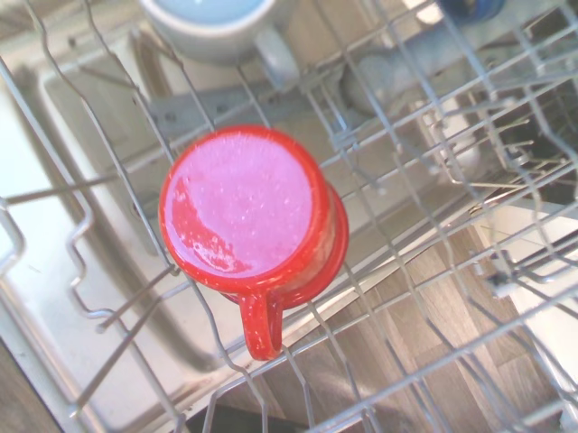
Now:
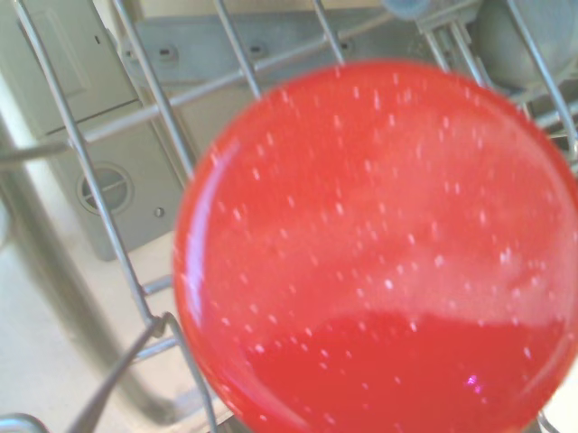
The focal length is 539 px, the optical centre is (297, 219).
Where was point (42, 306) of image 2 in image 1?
[113, 290]
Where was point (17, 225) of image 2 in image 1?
[91, 234]
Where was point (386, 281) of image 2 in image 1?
[240, 217]
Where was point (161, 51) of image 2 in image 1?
[166, 116]
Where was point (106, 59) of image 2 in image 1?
[141, 112]
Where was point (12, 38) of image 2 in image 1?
[76, 105]
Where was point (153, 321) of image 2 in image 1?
[170, 266]
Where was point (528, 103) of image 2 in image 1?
[376, 124]
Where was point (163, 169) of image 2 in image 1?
hidden
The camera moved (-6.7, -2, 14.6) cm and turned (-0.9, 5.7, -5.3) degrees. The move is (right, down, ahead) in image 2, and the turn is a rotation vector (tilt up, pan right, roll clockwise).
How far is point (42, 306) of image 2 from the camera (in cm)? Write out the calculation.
Match in image 1: (113, 290)
Lens distortion: small
Corrected for the turn = (113, 290) rotated by (0.9, -5.7, 5.3) degrees = (46, 264)
Disparity in y = 264 - 306 = -42 px
Pixels from centre = 264 - 219 = 45 px
Depth = (focal length · move down - pixels from centre · move ahead) / disparity = (539 · (-2) - 45 · 14.6) / (-42) = (-1078 - 657) / (-42) = -1735 / (-42) = 41.3 cm
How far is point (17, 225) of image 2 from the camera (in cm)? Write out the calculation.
Match in image 1: (91, 234)
Lens distortion: small
Corrected for the turn = (91, 234) rotated by (0.9, -5.7, 5.3) degrees = (27, 204)
Disparity in y = 204 - 225 = -21 px
Pixels from centre = 204 - 219 = -15 px
Depth = (focal length · move down - pixels from centre · move ahead) / disparity = (539 · (-2) - (-15) · 14.6) / (-21) = (-1078 - (-219)) / (-21) = -859 / (-21) = 40.9 cm
